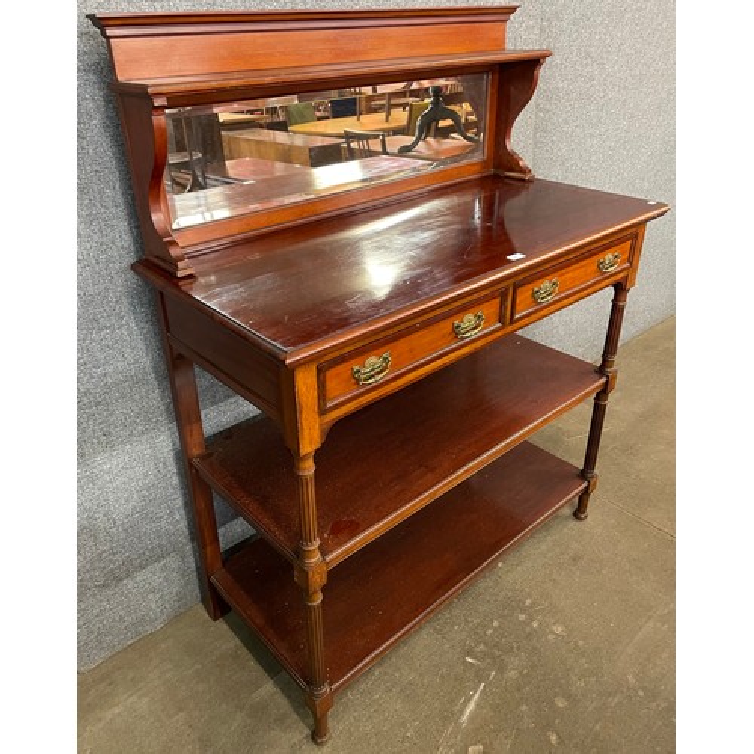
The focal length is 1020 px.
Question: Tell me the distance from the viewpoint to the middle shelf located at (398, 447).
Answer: I'd estimate 2.36 meters.

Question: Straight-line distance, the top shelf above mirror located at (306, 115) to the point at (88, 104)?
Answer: Close to 0.47 meters.

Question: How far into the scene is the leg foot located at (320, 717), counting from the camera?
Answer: I'd say 2.22 meters.

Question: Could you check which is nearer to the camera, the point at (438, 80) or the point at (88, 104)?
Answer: The point at (88, 104) sits closer.

